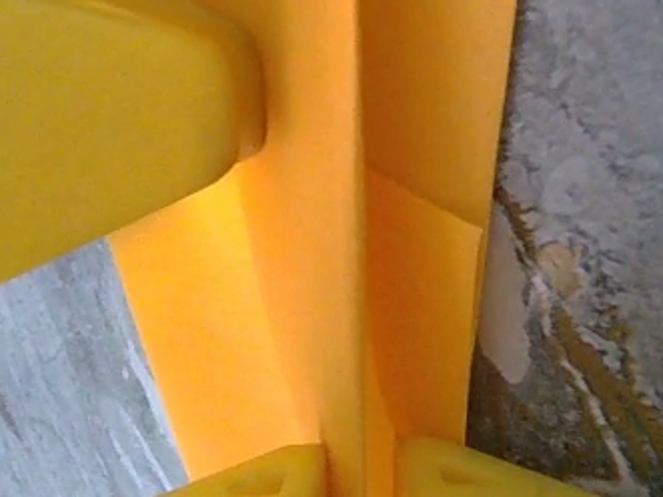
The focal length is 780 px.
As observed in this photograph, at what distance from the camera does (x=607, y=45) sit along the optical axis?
0.068 m

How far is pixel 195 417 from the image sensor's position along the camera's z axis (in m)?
0.134

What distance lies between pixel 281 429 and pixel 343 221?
0.040 meters

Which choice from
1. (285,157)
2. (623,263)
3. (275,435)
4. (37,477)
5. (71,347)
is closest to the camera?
(623,263)

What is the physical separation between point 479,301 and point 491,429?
0.049 ft

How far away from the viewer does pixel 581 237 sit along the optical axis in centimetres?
7.5

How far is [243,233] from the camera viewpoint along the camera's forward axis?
11.1 cm

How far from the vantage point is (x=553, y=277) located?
7.8cm

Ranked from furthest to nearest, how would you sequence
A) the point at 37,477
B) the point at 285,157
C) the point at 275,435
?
the point at 37,477 → the point at 275,435 → the point at 285,157

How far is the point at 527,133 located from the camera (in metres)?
0.076

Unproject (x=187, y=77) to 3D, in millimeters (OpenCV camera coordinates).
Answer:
(-15, -18, 81)

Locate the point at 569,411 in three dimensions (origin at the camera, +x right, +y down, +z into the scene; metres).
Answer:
(0.024, 0.017, 0.081)

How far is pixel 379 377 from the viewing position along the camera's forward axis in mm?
96

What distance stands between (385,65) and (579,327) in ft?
0.112

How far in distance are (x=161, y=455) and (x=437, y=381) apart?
0.078 meters

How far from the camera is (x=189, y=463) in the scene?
0.139 meters

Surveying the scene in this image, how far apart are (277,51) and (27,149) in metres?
0.033

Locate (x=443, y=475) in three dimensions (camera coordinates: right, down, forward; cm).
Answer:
(1.1, 2.3, 8.1)

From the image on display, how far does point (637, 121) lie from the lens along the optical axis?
0.221 feet

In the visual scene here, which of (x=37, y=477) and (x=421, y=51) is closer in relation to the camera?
(x=421, y=51)

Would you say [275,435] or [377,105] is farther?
[275,435]

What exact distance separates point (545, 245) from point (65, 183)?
0.048 m
